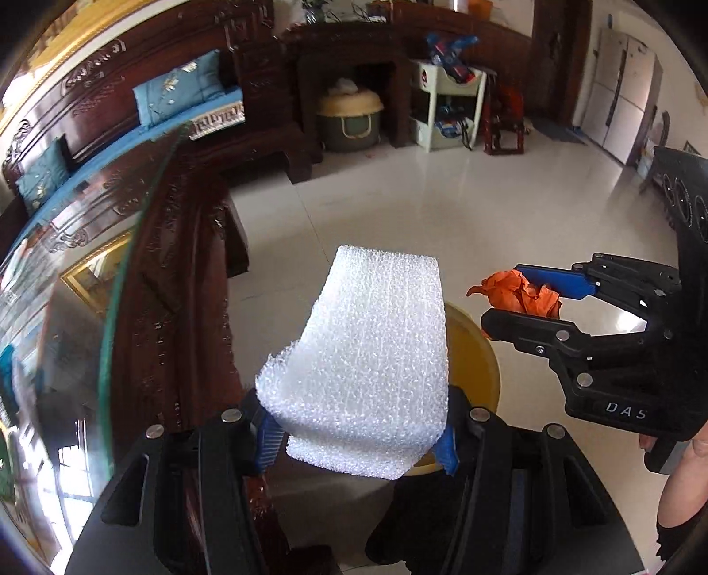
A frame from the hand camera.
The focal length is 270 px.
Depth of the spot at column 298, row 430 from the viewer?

3.2 in

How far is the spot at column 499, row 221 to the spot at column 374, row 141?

30.2 in

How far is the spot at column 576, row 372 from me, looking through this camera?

3.2 in

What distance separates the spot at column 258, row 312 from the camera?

30.0 in

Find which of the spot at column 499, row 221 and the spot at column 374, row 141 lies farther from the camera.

the spot at column 374, row 141

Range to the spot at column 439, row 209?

39.8 in

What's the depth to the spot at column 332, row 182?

44.5 in

